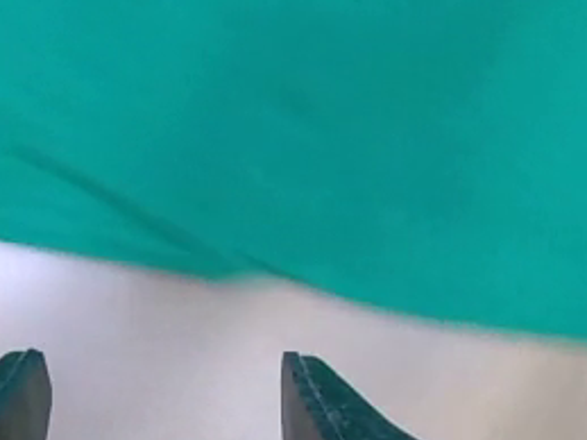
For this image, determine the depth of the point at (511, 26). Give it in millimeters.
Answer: 245
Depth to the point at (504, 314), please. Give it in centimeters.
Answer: 26.4
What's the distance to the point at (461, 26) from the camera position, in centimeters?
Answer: 24.3
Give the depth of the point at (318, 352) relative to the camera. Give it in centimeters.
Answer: 26.3
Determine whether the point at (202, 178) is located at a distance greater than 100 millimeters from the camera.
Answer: Yes.
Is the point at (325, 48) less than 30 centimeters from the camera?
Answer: Yes.
